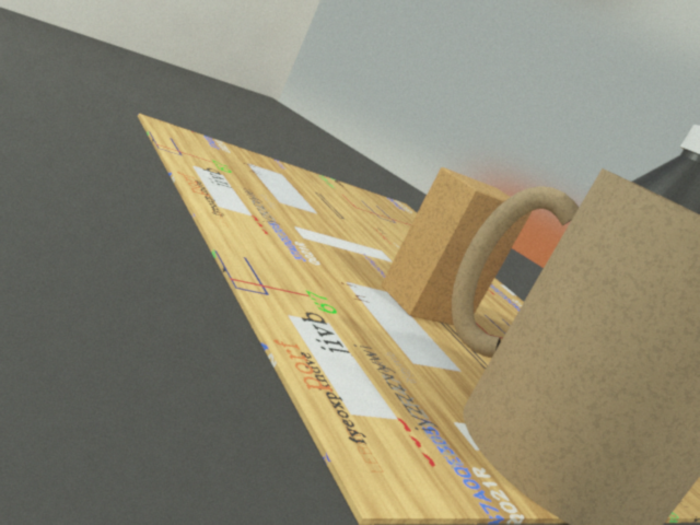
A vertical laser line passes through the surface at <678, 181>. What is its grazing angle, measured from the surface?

about 32 deg

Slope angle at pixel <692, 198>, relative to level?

about 58 deg

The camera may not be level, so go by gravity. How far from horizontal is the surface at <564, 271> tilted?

about 90 deg

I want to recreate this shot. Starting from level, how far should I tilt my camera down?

about 17 deg

